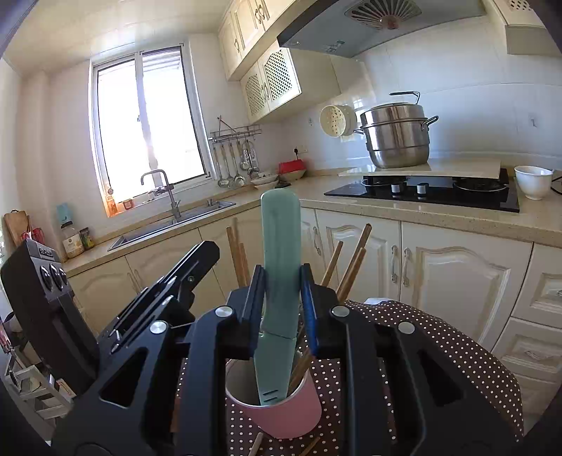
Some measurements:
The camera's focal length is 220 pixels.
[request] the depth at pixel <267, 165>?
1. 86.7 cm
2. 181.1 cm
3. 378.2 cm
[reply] 2. 181.1 cm
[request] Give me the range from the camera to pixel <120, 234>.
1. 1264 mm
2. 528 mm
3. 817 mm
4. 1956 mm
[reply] 1. 1264 mm
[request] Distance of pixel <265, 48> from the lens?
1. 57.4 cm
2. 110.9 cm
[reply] 2. 110.9 cm
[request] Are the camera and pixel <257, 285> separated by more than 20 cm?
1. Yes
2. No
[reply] 2. No
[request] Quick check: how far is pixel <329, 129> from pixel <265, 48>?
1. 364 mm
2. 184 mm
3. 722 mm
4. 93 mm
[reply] 3. 722 mm
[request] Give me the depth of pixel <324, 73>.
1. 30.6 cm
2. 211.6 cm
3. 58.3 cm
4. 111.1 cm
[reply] 4. 111.1 cm
